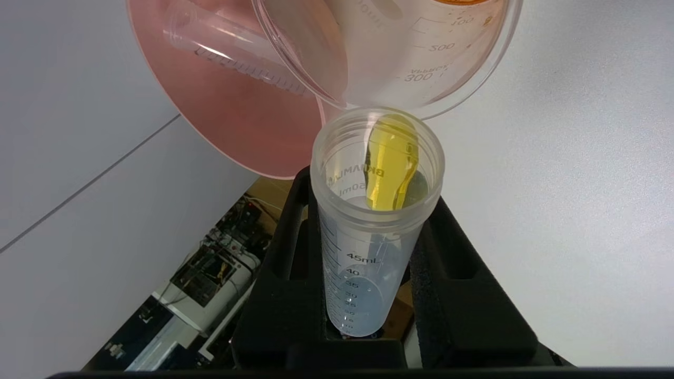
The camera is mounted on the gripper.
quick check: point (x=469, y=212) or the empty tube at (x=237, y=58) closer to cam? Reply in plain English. Weighing point (x=469, y=212) against the empty tube at (x=237, y=58) for camera distance, the nearer is the empty tube at (x=237, y=58).
